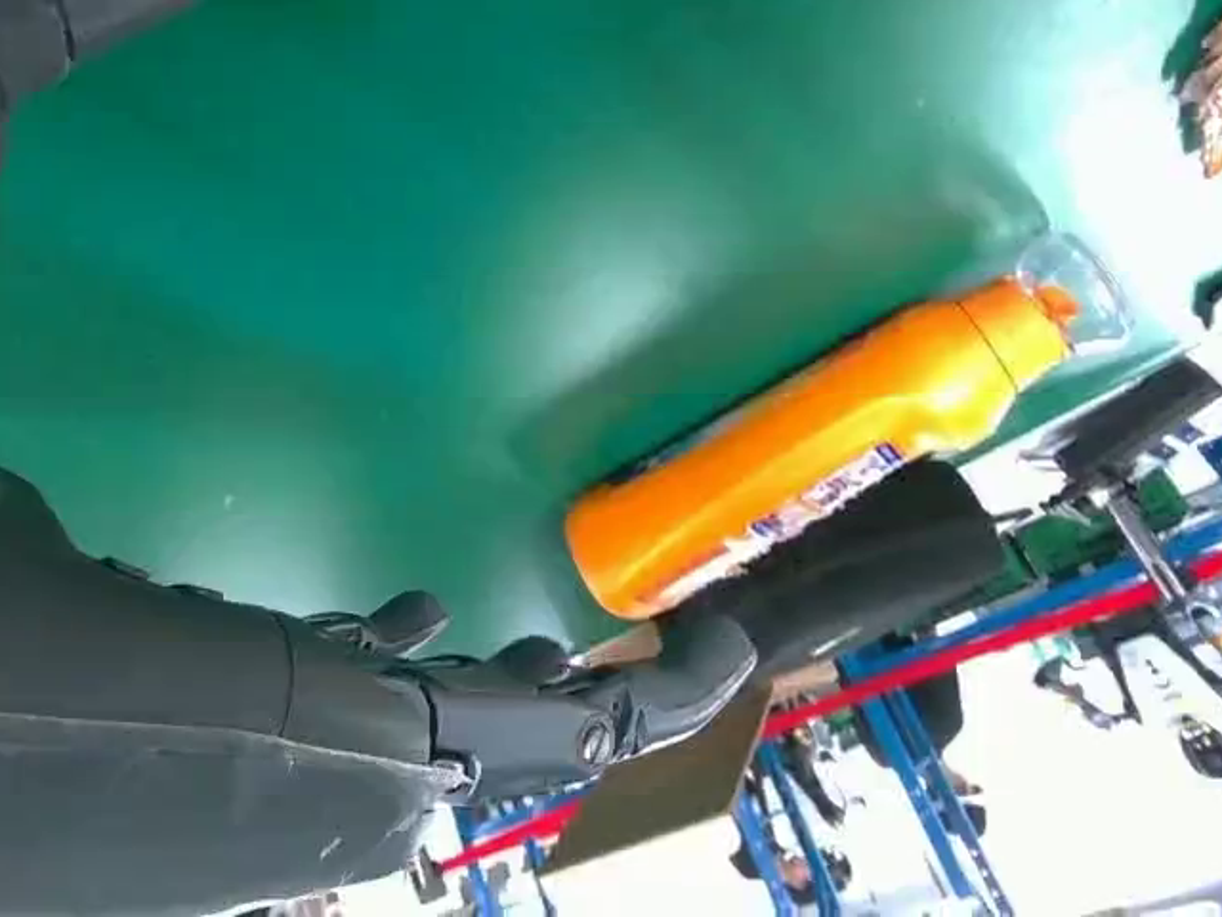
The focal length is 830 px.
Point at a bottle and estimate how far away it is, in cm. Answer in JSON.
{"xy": [905, 396], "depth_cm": 38.1}
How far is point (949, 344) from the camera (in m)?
0.377
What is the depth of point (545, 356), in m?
0.337
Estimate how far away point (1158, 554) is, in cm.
214.0
